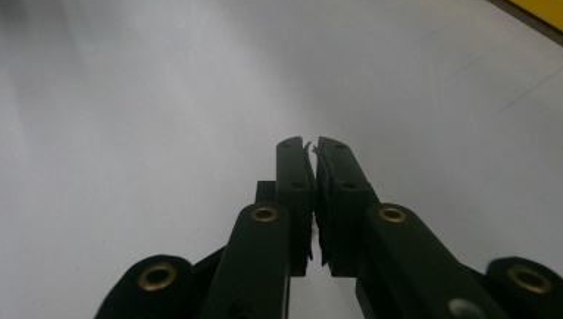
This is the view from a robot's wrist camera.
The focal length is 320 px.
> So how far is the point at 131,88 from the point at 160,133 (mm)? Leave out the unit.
37
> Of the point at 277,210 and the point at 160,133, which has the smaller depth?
point at 277,210
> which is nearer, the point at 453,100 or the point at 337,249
point at 337,249
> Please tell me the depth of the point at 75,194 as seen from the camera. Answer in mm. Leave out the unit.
148
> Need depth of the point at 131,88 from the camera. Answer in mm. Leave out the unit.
178
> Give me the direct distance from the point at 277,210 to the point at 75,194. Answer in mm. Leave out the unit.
118
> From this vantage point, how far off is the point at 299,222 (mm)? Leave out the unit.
83
